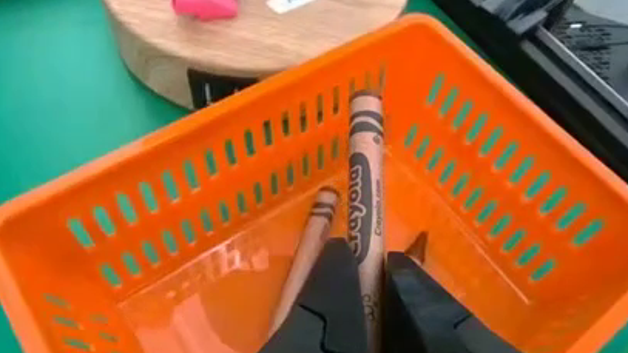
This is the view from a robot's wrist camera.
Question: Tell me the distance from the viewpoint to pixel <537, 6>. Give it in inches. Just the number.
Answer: 9.5

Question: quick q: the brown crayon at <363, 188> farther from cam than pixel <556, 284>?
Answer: no

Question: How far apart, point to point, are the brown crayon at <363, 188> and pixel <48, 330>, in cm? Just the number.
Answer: 7.9

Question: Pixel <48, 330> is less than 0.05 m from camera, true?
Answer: no

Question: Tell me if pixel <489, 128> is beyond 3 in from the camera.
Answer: yes

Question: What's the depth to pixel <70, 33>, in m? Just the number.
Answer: 0.235

